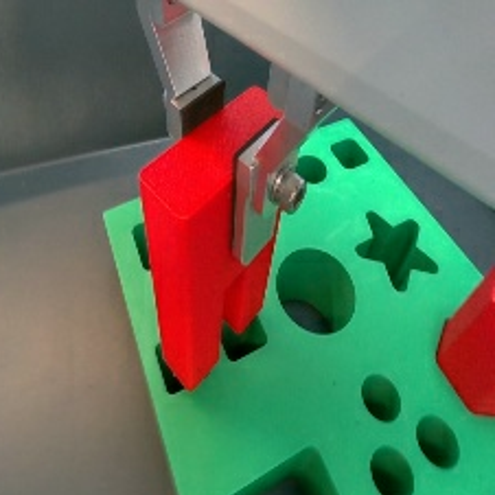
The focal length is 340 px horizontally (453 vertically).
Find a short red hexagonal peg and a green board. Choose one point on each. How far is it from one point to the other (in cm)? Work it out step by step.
Short red hexagonal peg: pixel (467, 347), depth ≈ 18.3 cm
Green board: pixel (331, 428), depth ≈ 18.7 cm
Difference across the image ≈ 8.0 cm
Depth difference = 18.7 - 18.3 = 0.4 cm
Total distance = √(difference across the image² + depth difference²) = √(8.0² + 0.4²) = 8.0 cm
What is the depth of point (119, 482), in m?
0.220
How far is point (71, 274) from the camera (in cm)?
29.2
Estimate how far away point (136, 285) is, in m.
0.228
